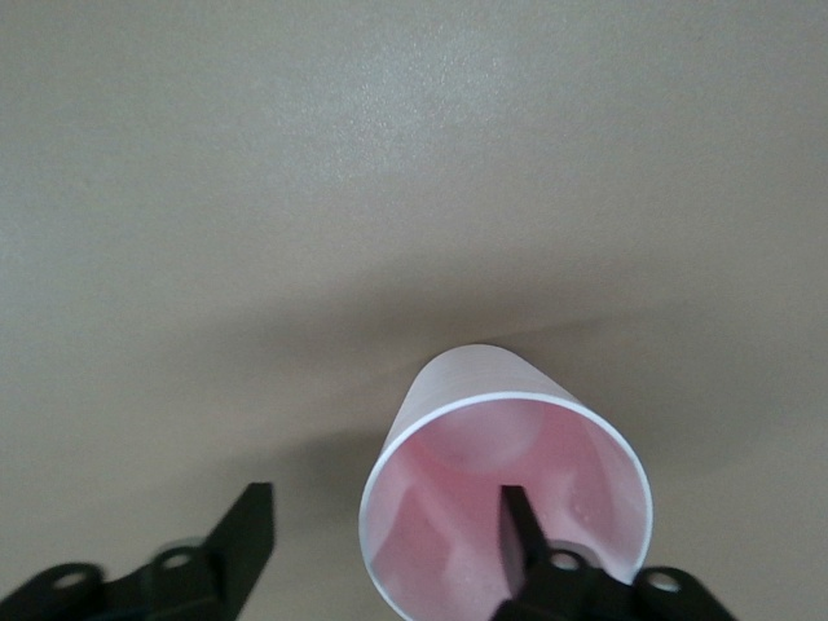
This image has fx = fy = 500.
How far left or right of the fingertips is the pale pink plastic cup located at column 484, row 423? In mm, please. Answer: Right: 38 mm.
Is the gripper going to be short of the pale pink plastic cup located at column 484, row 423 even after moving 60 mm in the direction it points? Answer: No.
